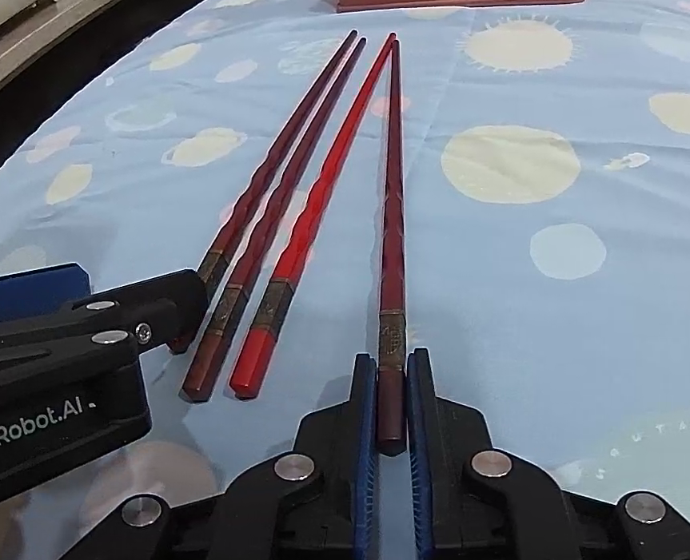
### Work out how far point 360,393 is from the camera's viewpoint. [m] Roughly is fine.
The camera is 0.10m from point 360,393.

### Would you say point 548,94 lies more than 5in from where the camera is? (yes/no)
Yes.

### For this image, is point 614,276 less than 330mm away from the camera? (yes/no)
Yes.

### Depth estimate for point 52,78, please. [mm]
It's 606mm away.

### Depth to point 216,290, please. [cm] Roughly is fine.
Its depth is about 17cm.

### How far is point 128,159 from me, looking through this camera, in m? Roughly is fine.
Point 128,159 sits about 0.25m away.

